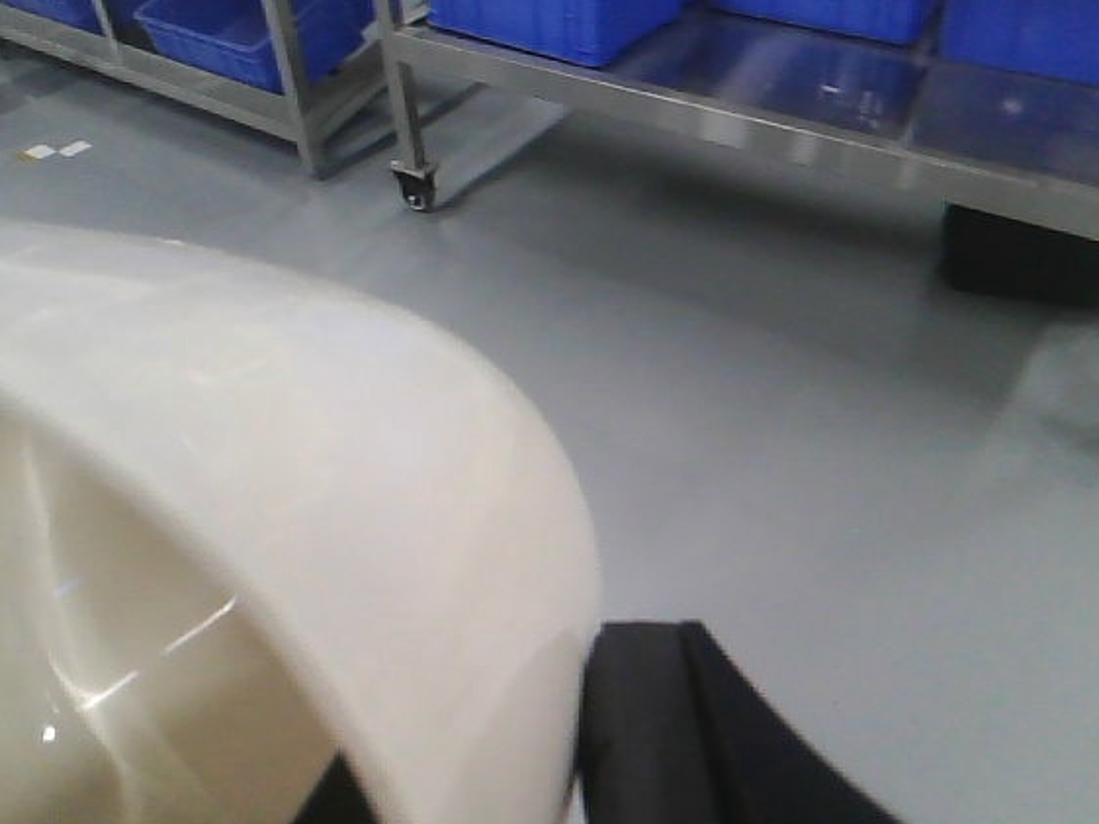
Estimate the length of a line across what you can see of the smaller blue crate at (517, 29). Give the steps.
Real span ≈ 37.5 cm
Opposite edges: (442, 29), (656, 29)
Apparent span = 656 − 442 = 214 px
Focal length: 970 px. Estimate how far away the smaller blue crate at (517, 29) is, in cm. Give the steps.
Distance = focal length × real span / apparent span = 970 × 37.5 / 214 = 170.0 cm
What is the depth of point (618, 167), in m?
2.04
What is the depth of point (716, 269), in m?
1.77
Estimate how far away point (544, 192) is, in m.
1.99
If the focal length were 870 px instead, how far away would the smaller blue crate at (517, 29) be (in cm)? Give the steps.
Distance = focal length × real span / apparent span = 870 × 37.5 / 214 = 152.5 cm
